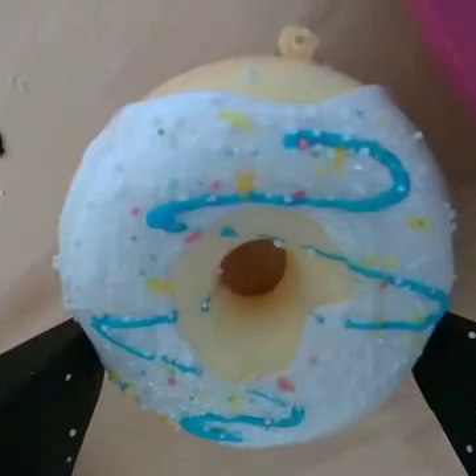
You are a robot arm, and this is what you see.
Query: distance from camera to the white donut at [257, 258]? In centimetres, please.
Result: Approximately 9.3cm.
